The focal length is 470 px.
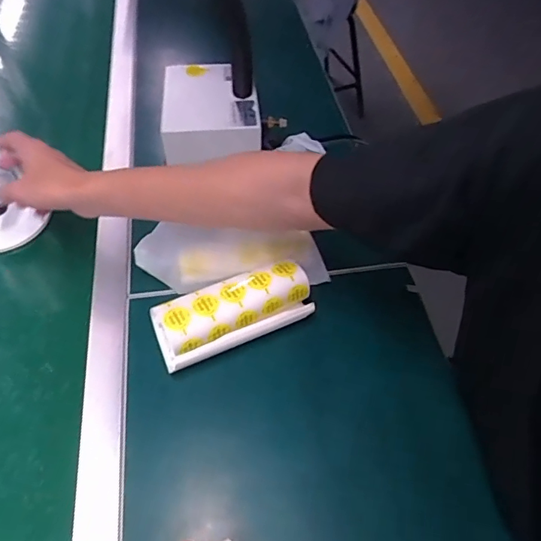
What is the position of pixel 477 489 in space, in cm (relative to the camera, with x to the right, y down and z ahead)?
(19.5, 20.5, 44.4)

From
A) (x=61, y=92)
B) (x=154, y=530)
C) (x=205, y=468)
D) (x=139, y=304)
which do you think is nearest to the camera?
(x=154, y=530)

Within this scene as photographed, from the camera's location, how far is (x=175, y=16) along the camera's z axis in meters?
0.996

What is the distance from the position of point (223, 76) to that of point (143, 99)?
40.6 centimetres

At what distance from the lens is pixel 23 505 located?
42.5 cm

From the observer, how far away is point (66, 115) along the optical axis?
1917mm

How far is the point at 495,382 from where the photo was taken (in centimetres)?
49.5

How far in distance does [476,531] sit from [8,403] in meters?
0.463

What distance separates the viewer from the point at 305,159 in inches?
16.90

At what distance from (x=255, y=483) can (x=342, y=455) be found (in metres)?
0.091

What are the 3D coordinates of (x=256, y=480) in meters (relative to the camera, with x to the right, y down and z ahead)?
(-0.014, 0.202, 0.455)

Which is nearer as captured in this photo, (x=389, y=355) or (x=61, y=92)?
(x=389, y=355)

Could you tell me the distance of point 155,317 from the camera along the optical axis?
0.500 meters

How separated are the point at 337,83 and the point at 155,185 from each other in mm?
1670

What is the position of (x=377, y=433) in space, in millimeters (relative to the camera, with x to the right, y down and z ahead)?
(110, 168, 487)

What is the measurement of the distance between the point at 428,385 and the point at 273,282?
199mm

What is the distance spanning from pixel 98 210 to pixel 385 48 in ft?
6.436

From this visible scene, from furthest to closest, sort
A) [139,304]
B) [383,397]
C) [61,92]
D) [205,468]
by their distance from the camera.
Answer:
[61,92]
[139,304]
[383,397]
[205,468]

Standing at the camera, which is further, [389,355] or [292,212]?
[389,355]

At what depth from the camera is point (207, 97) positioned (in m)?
0.637

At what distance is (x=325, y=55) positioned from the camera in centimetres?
179.2

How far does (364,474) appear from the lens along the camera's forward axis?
463 mm
